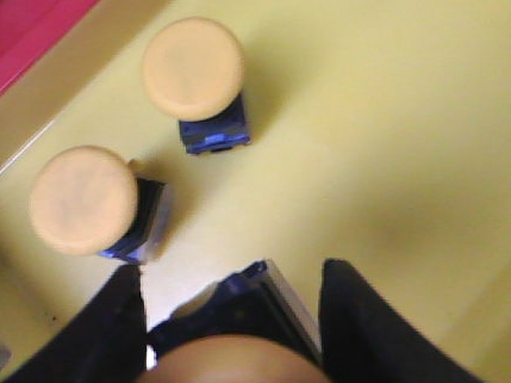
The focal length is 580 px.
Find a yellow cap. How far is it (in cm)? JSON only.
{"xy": [193, 66], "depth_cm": 21.0}
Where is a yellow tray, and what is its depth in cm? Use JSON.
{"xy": [431, 81], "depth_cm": 27.6}
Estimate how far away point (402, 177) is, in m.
0.27
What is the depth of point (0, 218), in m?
0.28
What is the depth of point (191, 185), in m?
0.28
